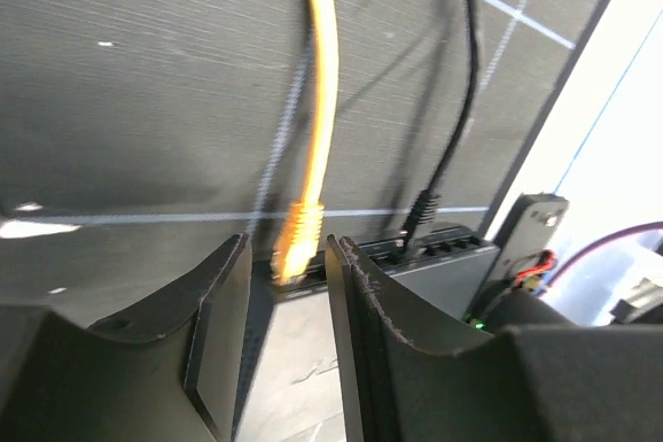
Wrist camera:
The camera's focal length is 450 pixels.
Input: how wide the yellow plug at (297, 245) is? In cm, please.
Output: roughly 1.6cm
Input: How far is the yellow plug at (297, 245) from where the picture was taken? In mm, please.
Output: roughly 170mm
